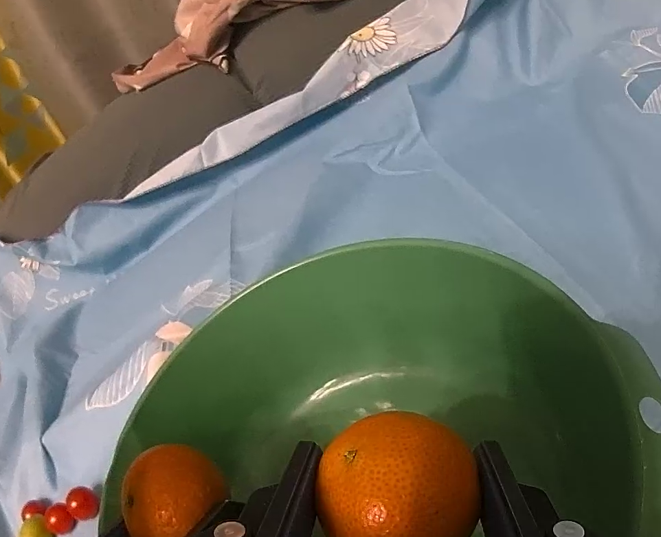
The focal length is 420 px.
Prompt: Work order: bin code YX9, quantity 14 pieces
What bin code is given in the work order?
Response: The bin code is YX9.

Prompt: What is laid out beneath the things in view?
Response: A blue patterned cloth

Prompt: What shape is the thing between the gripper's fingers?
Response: Round, like a ball

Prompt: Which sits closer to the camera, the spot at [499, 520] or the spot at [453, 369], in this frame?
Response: The spot at [499, 520] is the nearer one.

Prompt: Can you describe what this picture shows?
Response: A black gripper is holding an orange over a green bowl on a blue cloth, with another orange and some small red and green items to the left.

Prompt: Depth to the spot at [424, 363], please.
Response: It's about 20.3 cm away.

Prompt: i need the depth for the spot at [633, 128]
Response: Roughly 29.4 cm from the viewpoint.

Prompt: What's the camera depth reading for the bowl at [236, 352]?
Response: I'd say 20.8 cm.

